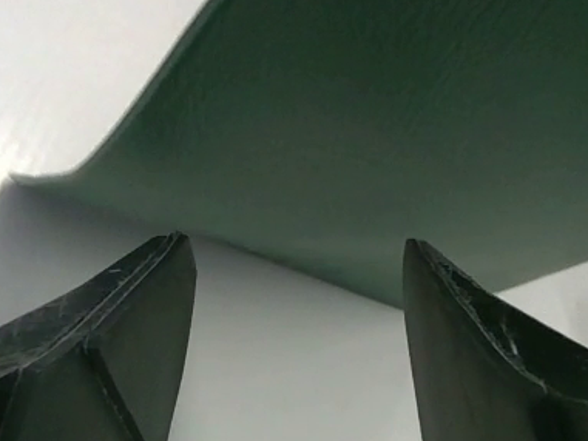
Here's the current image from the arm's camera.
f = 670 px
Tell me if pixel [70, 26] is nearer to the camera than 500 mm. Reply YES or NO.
YES
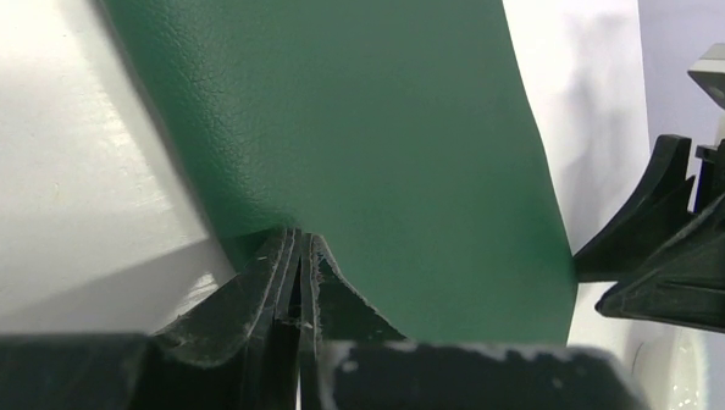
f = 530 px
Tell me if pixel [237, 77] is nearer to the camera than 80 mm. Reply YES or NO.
NO
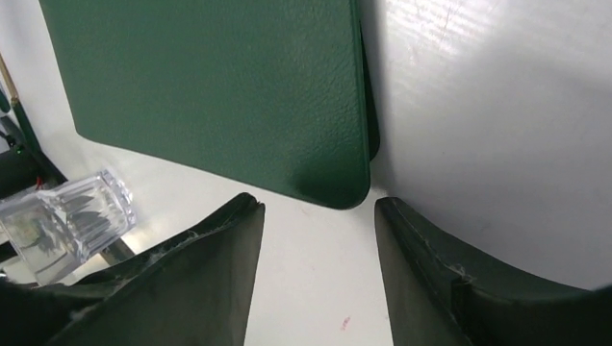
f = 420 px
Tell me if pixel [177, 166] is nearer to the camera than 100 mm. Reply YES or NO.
NO
